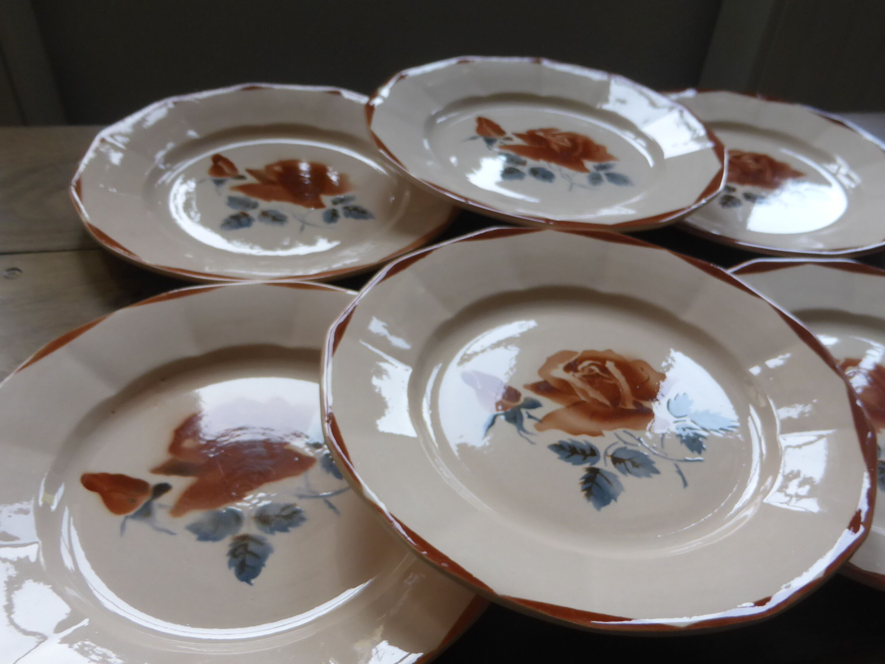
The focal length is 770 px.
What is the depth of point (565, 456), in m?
0.33
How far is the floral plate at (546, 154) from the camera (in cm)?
51.6
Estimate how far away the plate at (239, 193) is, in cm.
50.0
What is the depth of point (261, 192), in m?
0.49
